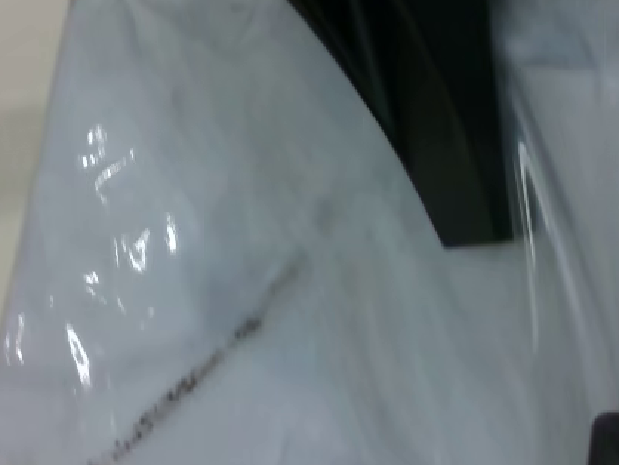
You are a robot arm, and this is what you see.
Relative to the camera, the surface at 403,393 sits at a depth of 0.31 metres.
Along the camera's viewing axis, the surface at 74,105 is 0.41 metres out.
When the surface at 28,33 and the surface at 353,314 are compared by distance to the camera, the closer is the surface at 353,314.
Looking through the camera, the surface at 295,279 is about 0.34 metres away.
From the lens, the surface at 253,153 is about 0.38 metres away.
Along the camera's viewing axis, the surface at 209,325 is 0.34 metres out.
The surface at 253,153 and the surface at 74,105 are 0.09 metres apart.
